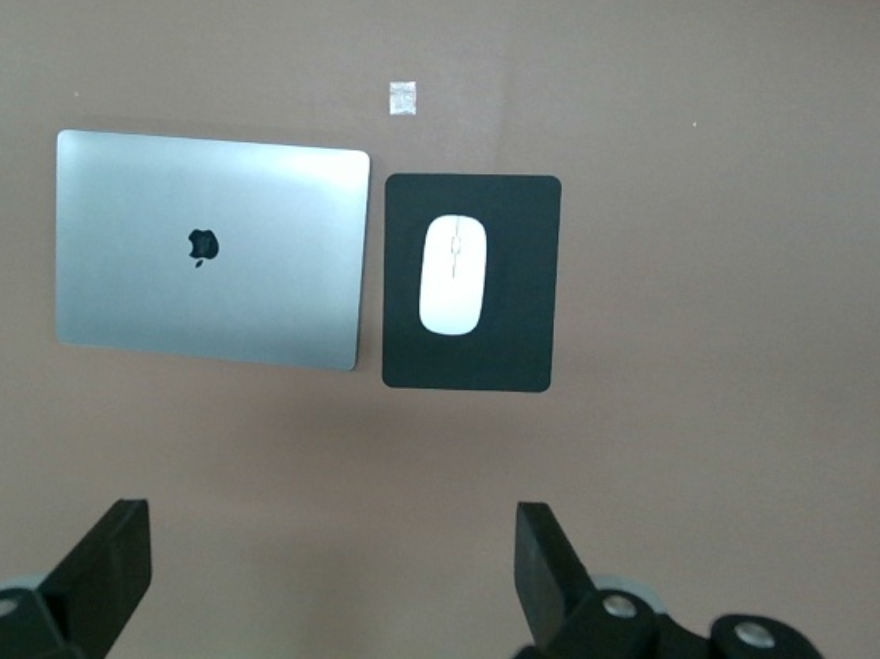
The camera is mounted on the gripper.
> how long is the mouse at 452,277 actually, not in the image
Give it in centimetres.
11.4 cm
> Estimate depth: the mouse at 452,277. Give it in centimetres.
59.2 cm
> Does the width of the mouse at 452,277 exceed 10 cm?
nope
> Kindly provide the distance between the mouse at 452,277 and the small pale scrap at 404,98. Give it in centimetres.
17.3 cm
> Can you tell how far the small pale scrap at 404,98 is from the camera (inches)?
22.6 in
